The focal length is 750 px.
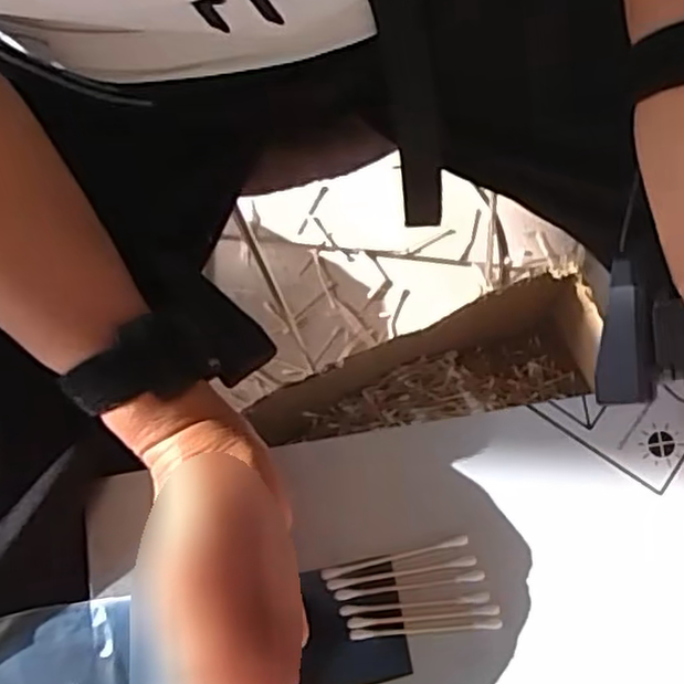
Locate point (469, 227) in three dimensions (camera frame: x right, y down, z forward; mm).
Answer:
(157, -132, 914)

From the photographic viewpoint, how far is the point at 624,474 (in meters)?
0.360

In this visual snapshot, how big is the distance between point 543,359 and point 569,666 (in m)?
0.525

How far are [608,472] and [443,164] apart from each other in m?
0.203

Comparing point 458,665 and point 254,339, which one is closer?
point 458,665

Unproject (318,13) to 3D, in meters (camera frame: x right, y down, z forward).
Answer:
(-0.004, -0.106, 0.277)

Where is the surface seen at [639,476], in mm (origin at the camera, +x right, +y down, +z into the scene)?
(153, 69, 359)

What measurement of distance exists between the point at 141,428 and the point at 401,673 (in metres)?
0.164

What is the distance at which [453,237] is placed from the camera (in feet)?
2.992

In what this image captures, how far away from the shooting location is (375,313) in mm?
899

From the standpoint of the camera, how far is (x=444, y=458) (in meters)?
0.378

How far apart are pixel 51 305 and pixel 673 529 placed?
298 mm

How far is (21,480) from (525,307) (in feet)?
1.708

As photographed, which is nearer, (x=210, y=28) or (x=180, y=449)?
(x=210, y=28)

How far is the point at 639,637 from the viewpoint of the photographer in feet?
1.087

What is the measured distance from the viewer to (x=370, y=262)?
0.920 meters

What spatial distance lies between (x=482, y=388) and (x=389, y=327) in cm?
15.5

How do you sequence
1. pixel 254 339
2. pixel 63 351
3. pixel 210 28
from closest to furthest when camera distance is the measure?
pixel 210 28, pixel 63 351, pixel 254 339

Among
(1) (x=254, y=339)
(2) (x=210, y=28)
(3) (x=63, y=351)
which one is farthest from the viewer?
(1) (x=254, y=339)

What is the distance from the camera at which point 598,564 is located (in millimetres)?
349

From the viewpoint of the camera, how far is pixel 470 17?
1.393ft

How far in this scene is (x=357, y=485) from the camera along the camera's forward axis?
0.377m
